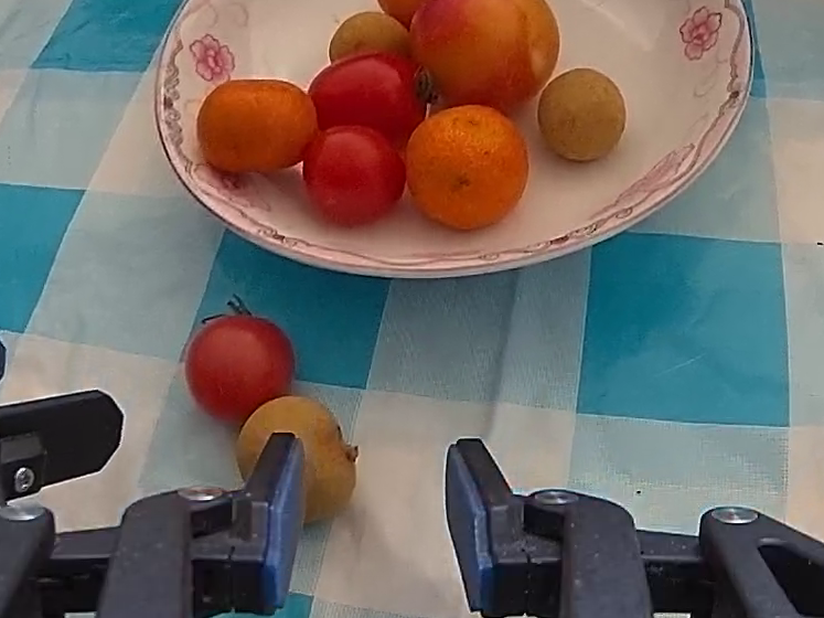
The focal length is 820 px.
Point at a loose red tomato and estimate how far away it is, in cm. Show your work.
Location: (238, 365)
Edge pixels: (191, 395), (283, 331)
Size in pixels = √((283 − 191)² + (395 − 331)²) = 112 px
Real size ≈ 2.9 cm
Depth = focal length × real size / size in pixels = 820 × 2.9 / 112 = 21.2 cm
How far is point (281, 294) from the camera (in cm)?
24.2
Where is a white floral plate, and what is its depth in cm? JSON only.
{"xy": [682, 116], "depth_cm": 22.6}
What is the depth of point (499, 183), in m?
0.214
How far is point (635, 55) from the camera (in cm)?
25.4
